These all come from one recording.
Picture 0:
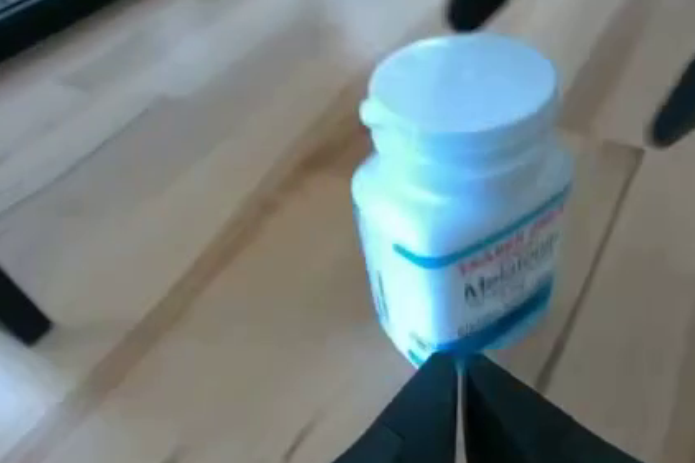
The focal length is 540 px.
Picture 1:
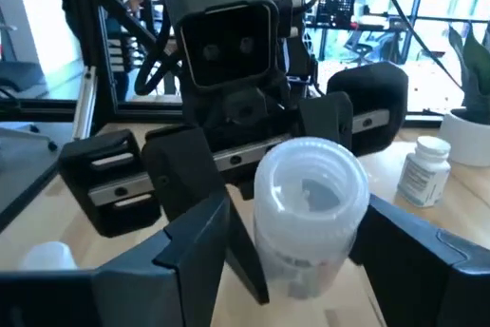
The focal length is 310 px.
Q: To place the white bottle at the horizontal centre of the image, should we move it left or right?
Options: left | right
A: left
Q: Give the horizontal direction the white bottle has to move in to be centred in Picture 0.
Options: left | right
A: left
